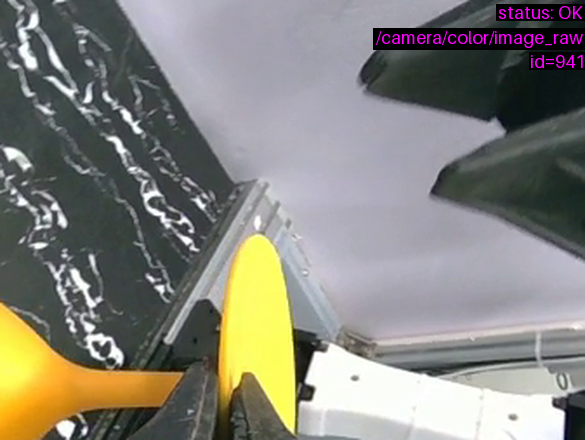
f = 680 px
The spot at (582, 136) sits 19.9 cm from the camera.
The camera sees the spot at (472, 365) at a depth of 83.7 cm.
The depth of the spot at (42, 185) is 53.7 cm.
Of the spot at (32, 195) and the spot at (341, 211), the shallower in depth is the spot at (32, 195).
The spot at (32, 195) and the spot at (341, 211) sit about 37.6 cm from each other.
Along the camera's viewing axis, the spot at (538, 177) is 20.9 cm out.
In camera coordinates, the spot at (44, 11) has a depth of 57.8 cm.
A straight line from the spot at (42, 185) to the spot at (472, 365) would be 55.6 cm long.
